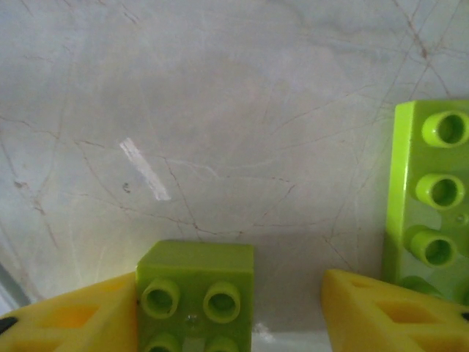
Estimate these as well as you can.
Q: Splitting the picture with one vertical line so the longer lime brick seen at column 434, row 197 and the small lime brick seen at column 196, row 293 land on different sides, which side gets the small lime brick seen at column 196, row 293: left or right? Return JSON.
A: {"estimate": "left"}
Q: To drag the longer lime brick seen at column 434, row 197 away from the centre of the photo, which way should it be pulled, left or right? Return JSON.
A: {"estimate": "right"}
Q: If the items were listed from top to bottom as they appear in the image, would the longer lime brick seen at column 434, row 197 come before the small lime brick seen at column 196, row 293? Return JSON.
A: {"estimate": "yes"}
Q: If the image is read out row by row starting from the top, is the longer lime brick seen at column 434, row 197 reached before the small lime brick seen at column 196, row 293? Return JSON.
A: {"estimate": "yes"}
